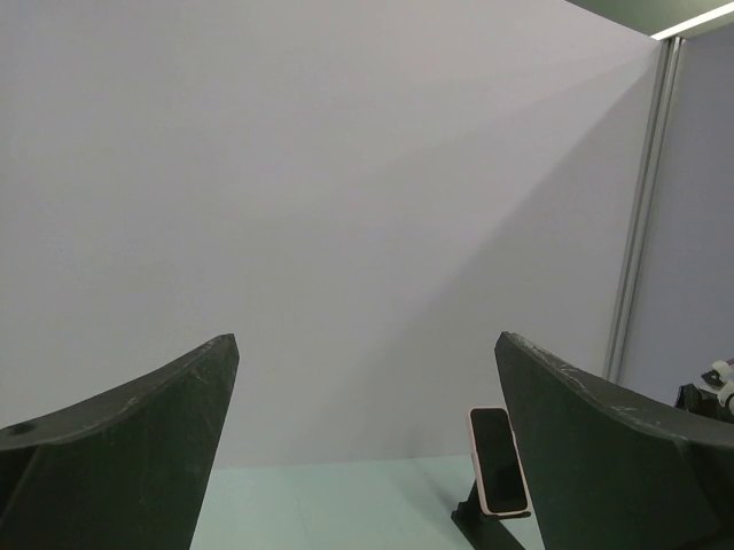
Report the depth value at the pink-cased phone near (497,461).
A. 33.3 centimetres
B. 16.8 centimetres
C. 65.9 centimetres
C
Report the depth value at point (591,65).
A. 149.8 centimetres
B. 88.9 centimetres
B
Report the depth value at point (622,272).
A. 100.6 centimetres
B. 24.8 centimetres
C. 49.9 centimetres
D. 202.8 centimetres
A
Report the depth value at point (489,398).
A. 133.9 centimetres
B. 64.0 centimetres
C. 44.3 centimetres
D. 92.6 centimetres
D
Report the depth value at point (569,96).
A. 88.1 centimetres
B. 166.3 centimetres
A
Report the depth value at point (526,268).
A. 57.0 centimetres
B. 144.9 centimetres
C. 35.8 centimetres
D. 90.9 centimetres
D
